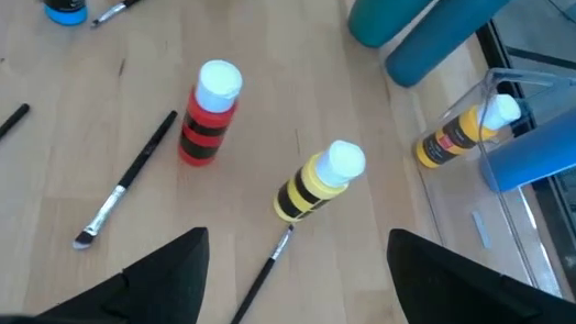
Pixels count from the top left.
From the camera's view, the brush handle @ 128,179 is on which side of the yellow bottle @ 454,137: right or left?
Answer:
left
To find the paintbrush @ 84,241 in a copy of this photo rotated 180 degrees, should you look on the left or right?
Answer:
right
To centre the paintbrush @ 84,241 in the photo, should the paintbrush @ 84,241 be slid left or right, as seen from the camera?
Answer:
right
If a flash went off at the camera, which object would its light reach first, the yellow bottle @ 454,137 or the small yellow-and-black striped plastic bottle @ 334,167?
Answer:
the small yellow-and-black striped plastic bottle
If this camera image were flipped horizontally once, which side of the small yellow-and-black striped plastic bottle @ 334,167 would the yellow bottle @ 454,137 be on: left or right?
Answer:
left
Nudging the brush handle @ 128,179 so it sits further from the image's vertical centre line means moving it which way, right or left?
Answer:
left
